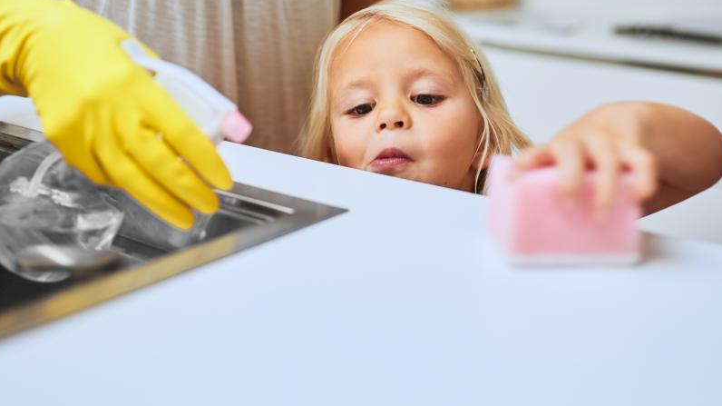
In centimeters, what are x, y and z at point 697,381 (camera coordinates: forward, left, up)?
(46, -20, -10)

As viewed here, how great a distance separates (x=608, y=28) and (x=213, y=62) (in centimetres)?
155

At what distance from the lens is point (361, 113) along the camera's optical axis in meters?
1.21

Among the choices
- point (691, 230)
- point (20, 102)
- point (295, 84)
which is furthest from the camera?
point (691, 230)

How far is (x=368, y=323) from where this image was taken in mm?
498

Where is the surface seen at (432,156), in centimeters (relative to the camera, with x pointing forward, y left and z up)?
(119, -11, 7)

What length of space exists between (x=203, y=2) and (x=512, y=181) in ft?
2.97

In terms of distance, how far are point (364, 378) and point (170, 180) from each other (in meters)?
0.29

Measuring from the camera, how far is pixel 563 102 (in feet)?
7.28

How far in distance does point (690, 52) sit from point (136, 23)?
1.48m

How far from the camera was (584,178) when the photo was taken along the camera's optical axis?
0.55 metres

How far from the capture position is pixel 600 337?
1.63 ft

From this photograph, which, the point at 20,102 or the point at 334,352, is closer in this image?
the point at 334,352

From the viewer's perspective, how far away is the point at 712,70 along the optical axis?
6.65 feet

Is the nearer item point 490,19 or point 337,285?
point 337,285

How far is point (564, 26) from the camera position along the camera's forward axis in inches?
93.0

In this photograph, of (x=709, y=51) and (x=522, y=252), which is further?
(x=709, y=51)

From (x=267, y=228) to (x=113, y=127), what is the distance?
15 cm

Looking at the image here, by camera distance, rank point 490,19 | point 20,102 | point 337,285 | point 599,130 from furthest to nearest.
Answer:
point 490,19 > point 20,102 > point 599,130 > point 337,285

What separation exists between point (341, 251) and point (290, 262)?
0.04 m

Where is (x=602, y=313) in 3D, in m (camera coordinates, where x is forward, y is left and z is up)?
(0.53, -0.16, -0.07)

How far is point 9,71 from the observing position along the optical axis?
79cm

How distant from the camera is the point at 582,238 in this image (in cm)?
58
